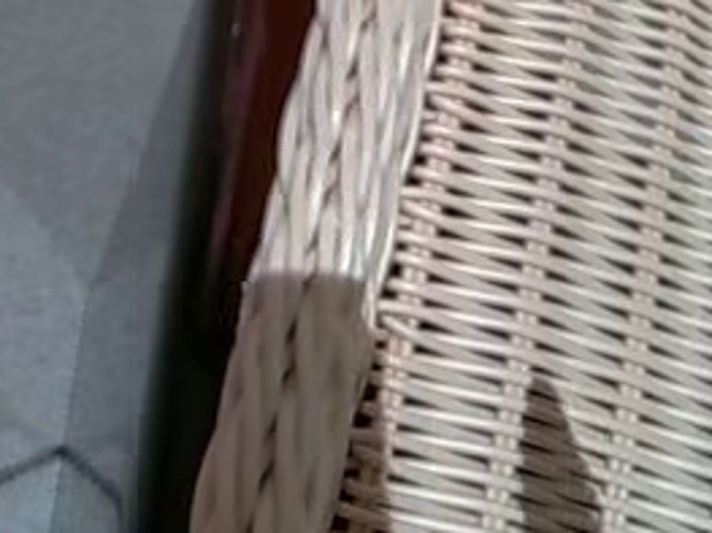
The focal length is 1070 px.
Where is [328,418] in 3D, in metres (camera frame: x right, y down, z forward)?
(-0.004, 0.020, 0.144)

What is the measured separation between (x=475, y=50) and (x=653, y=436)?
0.08 m

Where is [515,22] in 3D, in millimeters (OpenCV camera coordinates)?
(31, -48, 211)

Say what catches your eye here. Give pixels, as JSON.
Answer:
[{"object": "dark reddish-brown bar", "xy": [212, 212]}]

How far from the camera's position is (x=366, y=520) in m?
0.19

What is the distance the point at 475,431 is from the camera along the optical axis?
194 millimetres

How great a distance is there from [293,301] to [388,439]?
0.05 m

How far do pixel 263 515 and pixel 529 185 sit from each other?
0.10 meters

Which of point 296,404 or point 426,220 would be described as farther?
point 426,220

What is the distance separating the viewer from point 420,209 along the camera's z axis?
0.20 m

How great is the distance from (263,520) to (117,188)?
420 millimetres

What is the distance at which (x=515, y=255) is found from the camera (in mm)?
202

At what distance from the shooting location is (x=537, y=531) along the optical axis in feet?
0.64

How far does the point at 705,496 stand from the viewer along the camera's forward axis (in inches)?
8.10

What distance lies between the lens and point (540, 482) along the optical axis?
19.6cm

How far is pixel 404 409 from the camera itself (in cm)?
19.1

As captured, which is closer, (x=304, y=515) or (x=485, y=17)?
(x=304, y=515)
